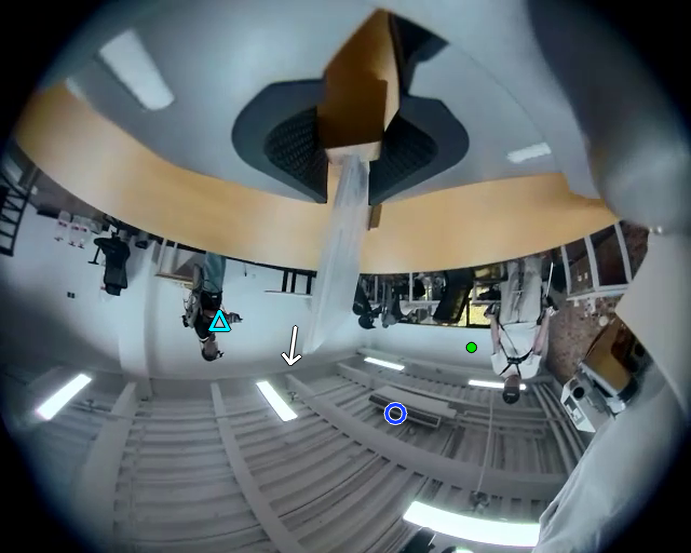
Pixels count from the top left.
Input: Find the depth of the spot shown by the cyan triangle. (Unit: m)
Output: About 2.78 meters.
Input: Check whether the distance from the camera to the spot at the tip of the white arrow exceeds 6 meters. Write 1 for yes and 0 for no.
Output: 0
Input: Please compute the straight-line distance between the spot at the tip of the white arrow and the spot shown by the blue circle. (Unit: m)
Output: About 2.74 meters.
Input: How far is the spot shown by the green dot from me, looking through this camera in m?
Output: About 3.83 meters.
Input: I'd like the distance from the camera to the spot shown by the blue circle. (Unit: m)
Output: About 2.46 meters.
